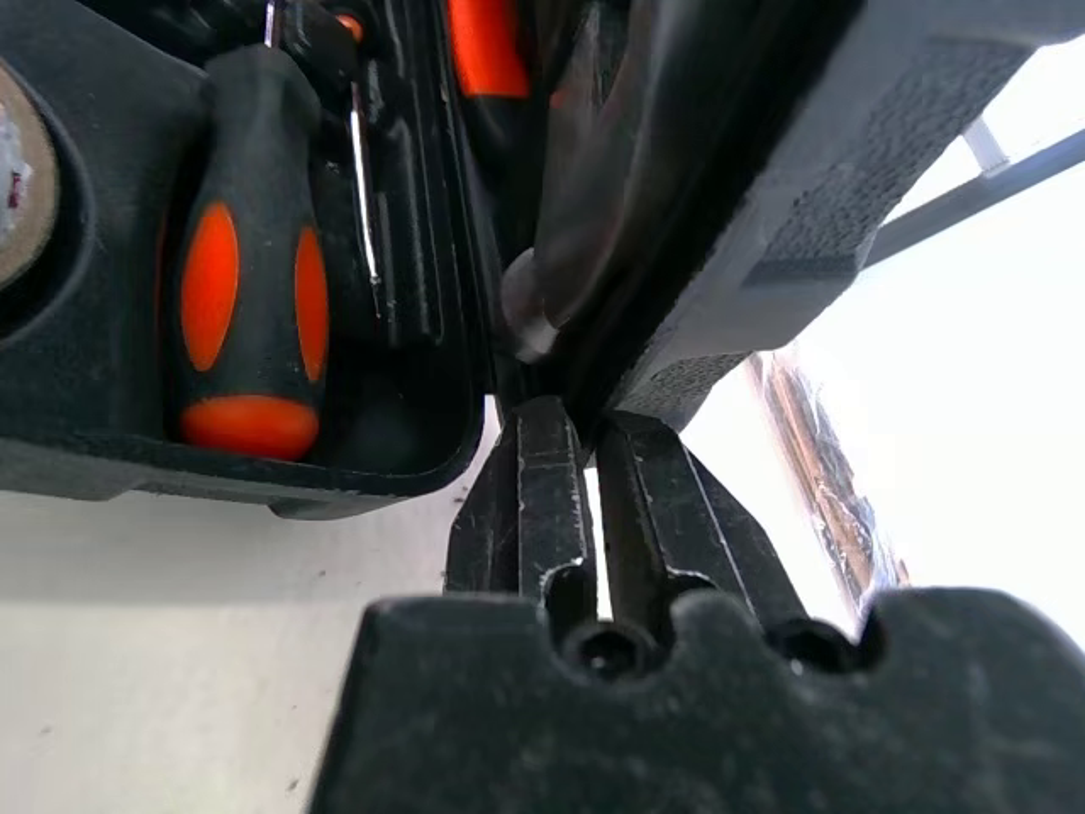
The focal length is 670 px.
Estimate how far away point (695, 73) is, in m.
0.075
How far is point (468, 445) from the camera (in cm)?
13.6
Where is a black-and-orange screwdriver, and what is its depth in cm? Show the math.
Pixel: (250, 304)
Endpoints: (189, 229), (316, 229)
Span in pixels = 316 - 189 = 127 px
Actual span ~ 2.3 cm
Distance = focal length * actual span / span in pixels = 670 * 2.3 / 127 = 12.1 cm
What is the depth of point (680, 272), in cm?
7.5
